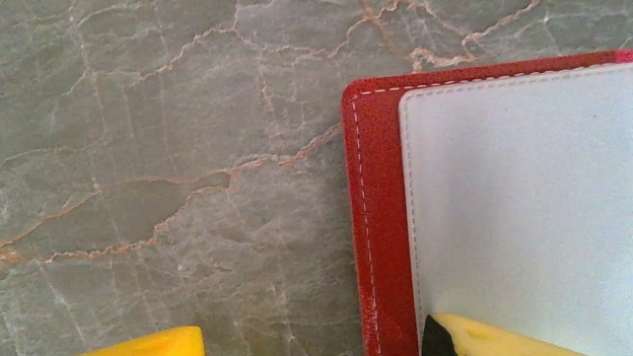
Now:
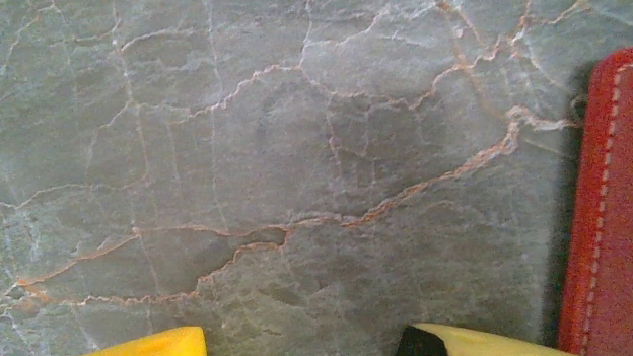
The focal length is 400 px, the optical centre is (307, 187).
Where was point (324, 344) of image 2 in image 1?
[270, 276]
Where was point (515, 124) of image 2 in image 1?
[419, 63]
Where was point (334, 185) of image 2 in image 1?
[269, 129]
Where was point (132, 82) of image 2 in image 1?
[88, 53]
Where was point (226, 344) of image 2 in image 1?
[183, 285]
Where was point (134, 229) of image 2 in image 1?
[95, 186]
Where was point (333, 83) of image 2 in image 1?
[262, 40]
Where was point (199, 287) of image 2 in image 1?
[156, 234]
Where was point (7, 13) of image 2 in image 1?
out of view
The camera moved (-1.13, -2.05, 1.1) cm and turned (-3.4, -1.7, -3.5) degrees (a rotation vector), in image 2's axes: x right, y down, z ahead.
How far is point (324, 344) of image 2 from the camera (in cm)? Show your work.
Same point in image 1: (270, 276)
Lens distortion: small
With the camera's turn undone = (270, 276) rotated by (3.4, 1.7, 3.5) degrees = (278, 249)
Shift in y = 249 - 344 = -95 px
Pixels from centre = 249 - 187 = 62 px
Depth = (focal length * move down - pixels from centre * move ahead) / shift = (400 * (-2.05) - 62 * 1.1) / (-95) = (-820 - 68.2) / (-95) = -888.2 / (-95) = 9.3 cm
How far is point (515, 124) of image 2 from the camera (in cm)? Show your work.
Same point in image 1: (419, 63)
Lens distortion: small
With the camera's turn undone = (419, 63) rotated by (3.4, 1.7, 3.5) degrees = (443, 43)
Shift in y = 43 - 124 = -81 px
Pixels from centre = 43 - 187 = -144 px
Depth = (focal length * move down - pixels from centre * move ahead) / shift = (400 * (-2.05) - (-144) * 1.1) / (-81) = (-820 - (-158.4)) / (-81) = -661.6 / (-81) = 8.2 cm
